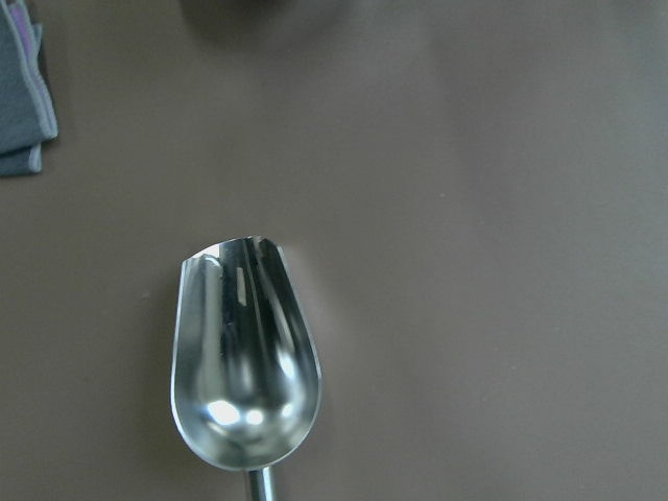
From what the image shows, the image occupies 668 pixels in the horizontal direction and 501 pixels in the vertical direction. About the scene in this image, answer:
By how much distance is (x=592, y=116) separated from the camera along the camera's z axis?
30.5 cm

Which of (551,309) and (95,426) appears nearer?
(551,309)

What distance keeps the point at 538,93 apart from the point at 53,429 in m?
0.417

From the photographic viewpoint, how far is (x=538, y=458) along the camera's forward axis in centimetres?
30.6

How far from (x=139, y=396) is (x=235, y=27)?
27.3 centimetres

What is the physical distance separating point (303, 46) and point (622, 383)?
0.303m

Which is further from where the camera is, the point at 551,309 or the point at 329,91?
the point at 329,91

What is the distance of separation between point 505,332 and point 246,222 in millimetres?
188

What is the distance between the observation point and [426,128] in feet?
1.053

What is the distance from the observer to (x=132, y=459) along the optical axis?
1.146 feet

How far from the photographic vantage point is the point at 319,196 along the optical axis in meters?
0.331

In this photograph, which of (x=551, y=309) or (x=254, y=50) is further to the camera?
(x=254, y=50)

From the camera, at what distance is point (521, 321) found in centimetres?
31.0

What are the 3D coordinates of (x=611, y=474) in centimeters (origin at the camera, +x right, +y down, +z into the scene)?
(17.2, 14.1, 30.0)

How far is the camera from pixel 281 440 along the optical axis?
1.015 feet

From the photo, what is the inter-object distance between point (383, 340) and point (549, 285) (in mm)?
112

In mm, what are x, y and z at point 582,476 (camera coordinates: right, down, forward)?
(156, 143, 302)

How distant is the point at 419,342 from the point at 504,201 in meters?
0.107

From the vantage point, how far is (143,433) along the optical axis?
34.8 cm

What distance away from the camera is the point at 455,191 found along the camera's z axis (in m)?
0.317

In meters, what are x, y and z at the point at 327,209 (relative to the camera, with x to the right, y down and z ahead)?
(-0.006, -0.027, 0.330)
